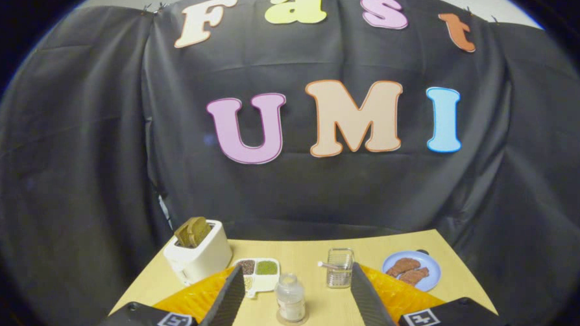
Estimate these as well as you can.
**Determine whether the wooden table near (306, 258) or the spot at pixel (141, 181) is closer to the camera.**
wooden table near (306, 258)

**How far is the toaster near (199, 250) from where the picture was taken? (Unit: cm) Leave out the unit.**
47.4

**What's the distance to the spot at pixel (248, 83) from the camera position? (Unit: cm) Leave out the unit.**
71.8

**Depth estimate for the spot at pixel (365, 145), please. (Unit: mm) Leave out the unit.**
741

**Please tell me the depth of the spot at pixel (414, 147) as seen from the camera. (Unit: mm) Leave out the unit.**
722

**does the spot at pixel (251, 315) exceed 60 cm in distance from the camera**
Nope

